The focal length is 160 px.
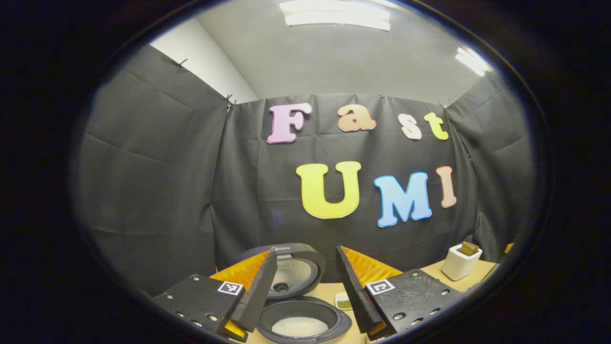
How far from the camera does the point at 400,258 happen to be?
627mm

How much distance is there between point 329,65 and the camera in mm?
1882

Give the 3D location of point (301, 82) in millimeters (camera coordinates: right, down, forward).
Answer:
(-110, -1923, 2397)

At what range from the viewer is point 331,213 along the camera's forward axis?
2.481ft

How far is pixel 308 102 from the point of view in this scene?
3.490 feet

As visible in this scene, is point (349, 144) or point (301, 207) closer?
point (301, 207)

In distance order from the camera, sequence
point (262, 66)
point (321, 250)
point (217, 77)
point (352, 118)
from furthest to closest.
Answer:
1. point (262, 66)
2. point (217, 77)
3. point (352, 118)
4. point (321, 250)

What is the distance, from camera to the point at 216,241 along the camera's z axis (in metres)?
0.72

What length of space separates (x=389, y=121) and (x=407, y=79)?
2.01 metres

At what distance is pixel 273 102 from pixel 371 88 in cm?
220.4

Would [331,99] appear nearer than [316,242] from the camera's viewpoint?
No

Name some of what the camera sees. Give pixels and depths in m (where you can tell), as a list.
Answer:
- raised round lid (292, 270): 0.305 m
- open dark-rimmed rice cooker (304, 321)

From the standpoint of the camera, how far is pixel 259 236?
741 millimetres

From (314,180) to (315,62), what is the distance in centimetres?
232.2

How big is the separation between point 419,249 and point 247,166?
1.22 m

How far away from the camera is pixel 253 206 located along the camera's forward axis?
2.596 feet

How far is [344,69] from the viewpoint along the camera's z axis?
6.338ft

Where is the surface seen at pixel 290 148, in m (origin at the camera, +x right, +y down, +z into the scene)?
(-0.102, -0.167, 0.907)
